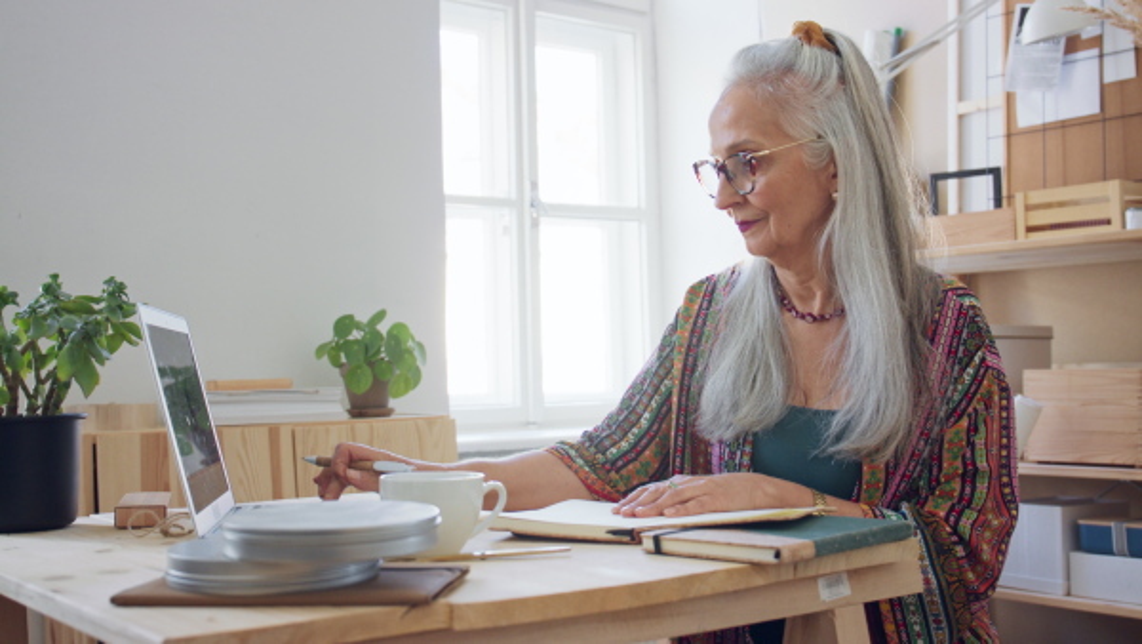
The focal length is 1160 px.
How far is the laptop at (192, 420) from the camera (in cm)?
127.1
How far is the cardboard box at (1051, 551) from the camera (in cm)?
279.9
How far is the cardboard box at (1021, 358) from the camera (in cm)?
291.8
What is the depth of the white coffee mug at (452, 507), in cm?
107.3
